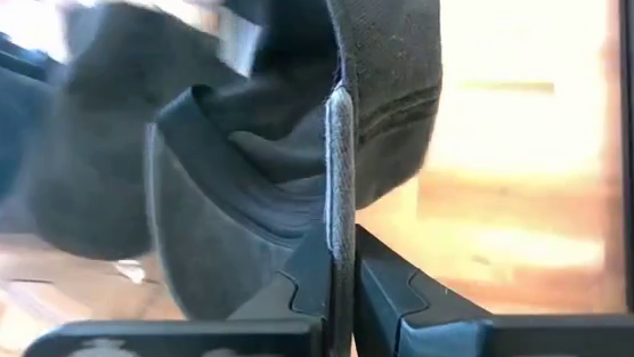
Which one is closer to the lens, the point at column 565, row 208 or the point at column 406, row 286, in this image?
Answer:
The point at column 406, row 286
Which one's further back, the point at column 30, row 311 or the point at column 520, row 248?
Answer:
The point at column 30, row 311
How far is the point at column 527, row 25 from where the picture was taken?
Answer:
Approximately 326 millimeters
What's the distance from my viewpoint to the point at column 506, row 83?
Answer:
Approximately 319 millimeters
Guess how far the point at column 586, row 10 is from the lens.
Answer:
Approximately 317 millimeters
